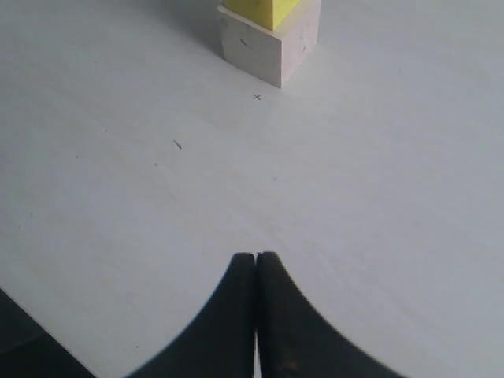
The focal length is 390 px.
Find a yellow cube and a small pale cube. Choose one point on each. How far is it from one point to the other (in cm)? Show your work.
Yellow cube: at (266, 13), depth ≈ 37.0 cm
Small pale cube: at (268, 54), depth ≈ 41.1 cm
Gap in the image plane ≈ 2.6 cm
Depth gap = 41.1 - 37.0 = 4.1 cm
Total distance = sqrt(gap in the image plane^2 + depth gap^2) = sqrt(2.6^2 + 4.1^2) = 4.9 cm
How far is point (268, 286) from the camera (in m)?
0.09
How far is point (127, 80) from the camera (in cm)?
47.4
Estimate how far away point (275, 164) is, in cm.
41.3
